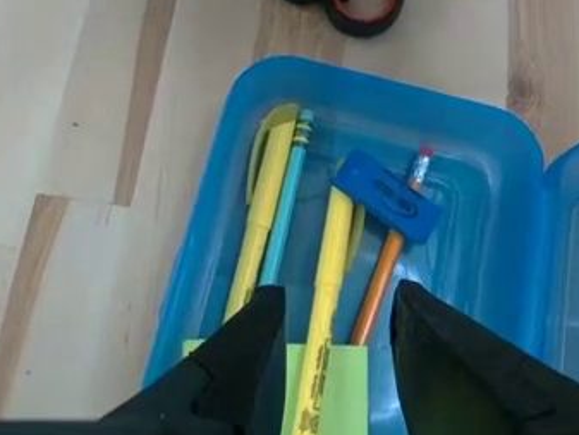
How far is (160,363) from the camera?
0.233 m

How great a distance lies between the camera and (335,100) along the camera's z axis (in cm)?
26.2

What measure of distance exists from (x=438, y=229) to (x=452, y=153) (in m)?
0.038

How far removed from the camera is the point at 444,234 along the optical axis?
266 millimetres

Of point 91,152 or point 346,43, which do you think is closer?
point 91,152

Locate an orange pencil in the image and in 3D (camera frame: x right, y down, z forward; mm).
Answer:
[380, 284], at (41, 30, 253)

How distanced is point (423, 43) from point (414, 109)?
0.190 feet

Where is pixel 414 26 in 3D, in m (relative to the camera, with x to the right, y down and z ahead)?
(0.067, -0.102, 0.299)

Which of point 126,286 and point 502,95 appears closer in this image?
point 126,286

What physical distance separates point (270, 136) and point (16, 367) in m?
0.150

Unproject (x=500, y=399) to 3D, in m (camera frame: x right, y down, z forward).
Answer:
(0.024, 0.020, 0.063)

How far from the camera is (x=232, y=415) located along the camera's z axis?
0.060 m

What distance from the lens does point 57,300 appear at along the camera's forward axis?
0.799 feet

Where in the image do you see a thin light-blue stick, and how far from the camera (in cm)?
[284,207], 25.6 cm

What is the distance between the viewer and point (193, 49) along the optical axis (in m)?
0.284

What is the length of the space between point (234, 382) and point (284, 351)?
0.025 m

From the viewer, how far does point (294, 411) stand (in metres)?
0.223

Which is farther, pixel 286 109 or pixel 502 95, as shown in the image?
pixel 502 95

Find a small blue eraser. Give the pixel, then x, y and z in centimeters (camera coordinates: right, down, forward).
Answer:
(385, 193), at (4.3, -1.1, 25.2)

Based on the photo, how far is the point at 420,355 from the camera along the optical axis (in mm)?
86
